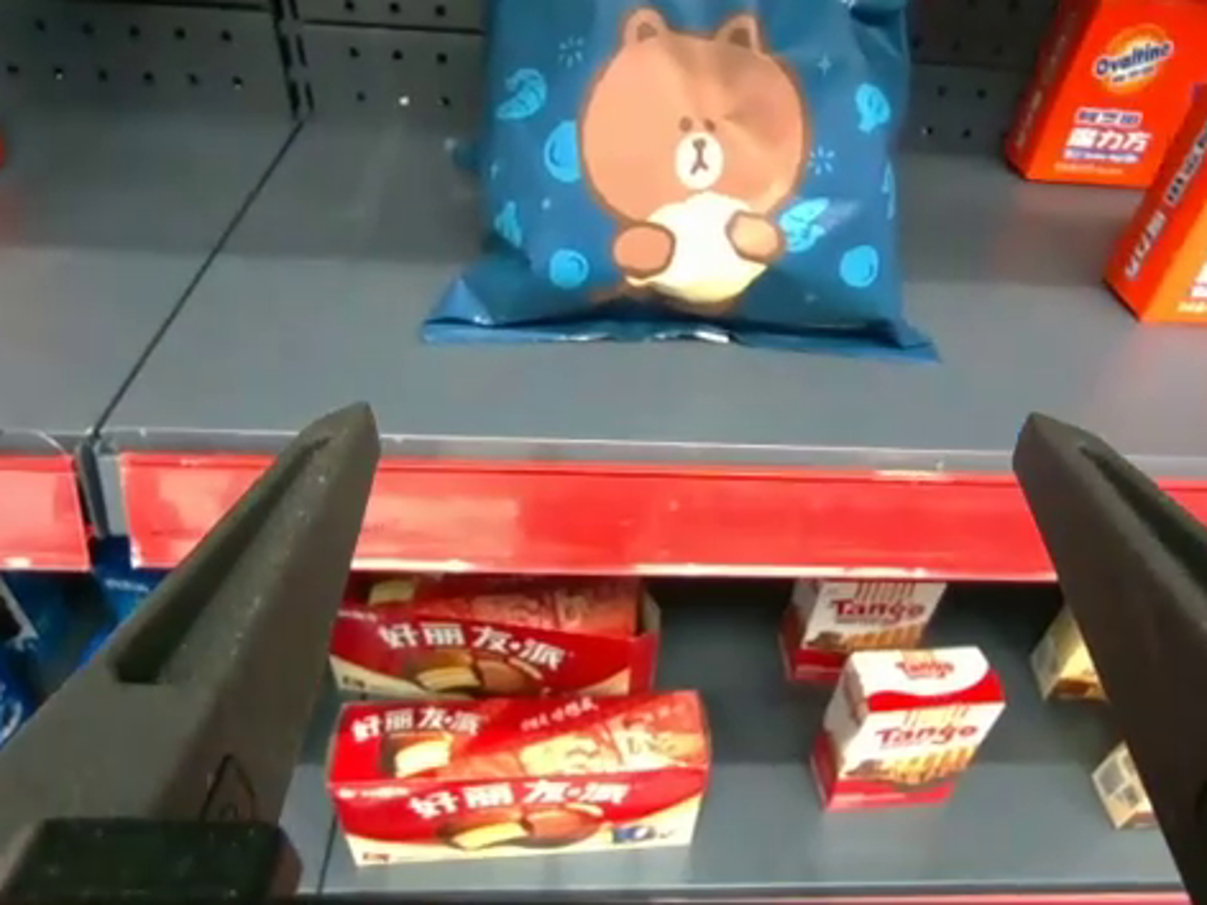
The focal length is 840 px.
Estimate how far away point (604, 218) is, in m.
0.324
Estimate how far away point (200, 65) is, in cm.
48.0
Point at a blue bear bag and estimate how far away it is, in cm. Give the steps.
Location: (684, 170)
Endpoints: (479, 180), (893, 180)
Size in pixels = 893 − 479 = 414 px
Actual size ≈ 16.9 cm
Distance = focal length × actual size / size in pixels = 840 × 16.9 / 414 = 34.3 cm
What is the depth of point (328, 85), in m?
0.493
